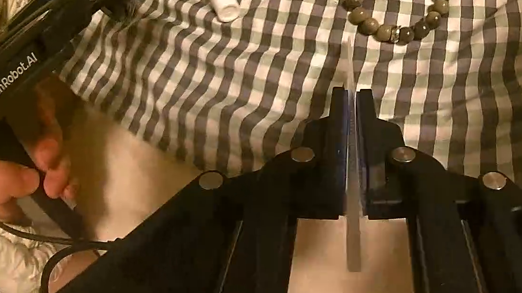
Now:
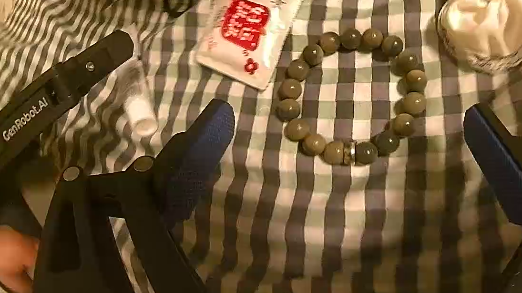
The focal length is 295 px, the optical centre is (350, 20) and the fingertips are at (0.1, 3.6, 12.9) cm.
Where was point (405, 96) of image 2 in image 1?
[435, 2]
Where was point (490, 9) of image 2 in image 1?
out of view
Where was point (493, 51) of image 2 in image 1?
out of view
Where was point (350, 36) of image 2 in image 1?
out of view
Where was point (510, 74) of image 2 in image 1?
out of view
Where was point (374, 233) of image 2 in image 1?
[407, 89]
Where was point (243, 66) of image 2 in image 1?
out of view
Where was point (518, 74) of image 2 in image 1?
out of view
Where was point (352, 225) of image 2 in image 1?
[391, 84]
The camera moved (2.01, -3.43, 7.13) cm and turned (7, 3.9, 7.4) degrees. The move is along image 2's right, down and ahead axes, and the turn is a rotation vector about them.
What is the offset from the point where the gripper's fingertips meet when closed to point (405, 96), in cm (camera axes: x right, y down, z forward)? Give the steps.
Same point in image 1: (435, 2)
Lens distortion: too large to triangulate
Depth by eye: about 14.5 cm
Right of the camera: about 2.8 cm
Down from the camera: about 3.9 cm
Offset = (right, down, depth) - fingertips = (2.8, 3.9, 14.5) - (0.1, 3.6, 12.9) = (2.7, 0.3, 1.6) cm
Between the fingers? maybe
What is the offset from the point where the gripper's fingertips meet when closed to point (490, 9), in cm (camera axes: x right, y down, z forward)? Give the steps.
Same point in image 1: out of view, so can't triangulate
Depth by eye: about 14.0 cm
Right of the camera: about 7.2 cm
Down from the camera: about -0.6 cm
Offset = (right, down, depth) - fingertips = (7.2, -0.6, 14.0) - (0.1, 3.6, 12.9) = (7.1, -4.2, 1.1) cm
Between the fingers? no
